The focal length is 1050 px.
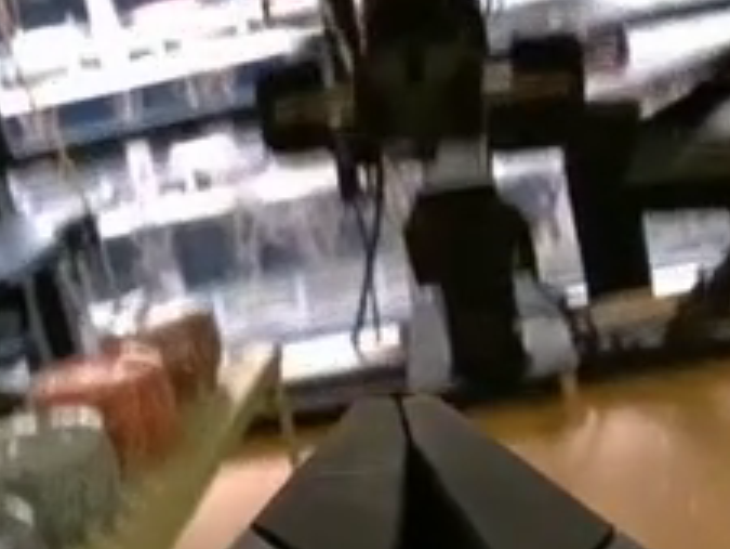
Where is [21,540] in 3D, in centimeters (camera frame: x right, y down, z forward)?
(-10.6, 8.2, 31.7)

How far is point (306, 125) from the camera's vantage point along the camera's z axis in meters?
0.623

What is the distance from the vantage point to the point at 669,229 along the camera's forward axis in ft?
3.699

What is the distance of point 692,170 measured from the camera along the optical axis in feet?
3.579

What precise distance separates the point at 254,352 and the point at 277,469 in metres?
0.193

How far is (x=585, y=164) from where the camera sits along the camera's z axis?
1.145 meters

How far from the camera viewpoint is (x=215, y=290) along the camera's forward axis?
139.81 inches

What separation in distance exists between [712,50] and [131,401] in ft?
3.440

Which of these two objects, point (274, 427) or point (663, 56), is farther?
point (663, 56)

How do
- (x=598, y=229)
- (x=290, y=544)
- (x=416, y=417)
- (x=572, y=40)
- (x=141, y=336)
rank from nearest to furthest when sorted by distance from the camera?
1. (x=290, y=544)
2. (x=416, y=417)
3. (x=141, y=336)
4. (x=572, y=40)
5. (x=598, y=229)

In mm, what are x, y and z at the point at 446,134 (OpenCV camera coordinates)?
(44, -77, 586)

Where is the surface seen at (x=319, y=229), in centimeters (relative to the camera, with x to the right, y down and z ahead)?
(-16.0, -15.2, 352.3)

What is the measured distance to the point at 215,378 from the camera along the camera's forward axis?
0.535 m

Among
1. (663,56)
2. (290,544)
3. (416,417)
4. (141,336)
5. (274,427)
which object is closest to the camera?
(290,544)

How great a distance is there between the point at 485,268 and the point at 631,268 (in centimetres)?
42.9

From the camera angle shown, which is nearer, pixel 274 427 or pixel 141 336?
pixel 141 336

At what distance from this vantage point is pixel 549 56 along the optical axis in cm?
61.5

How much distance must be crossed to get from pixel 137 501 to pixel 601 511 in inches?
11.74

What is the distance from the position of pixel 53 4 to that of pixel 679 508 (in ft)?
10.264

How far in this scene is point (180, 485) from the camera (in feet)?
1.397

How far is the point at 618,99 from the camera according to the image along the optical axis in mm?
1129

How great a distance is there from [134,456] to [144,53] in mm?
3075

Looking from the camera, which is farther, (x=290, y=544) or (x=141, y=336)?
(x=141, y=336)
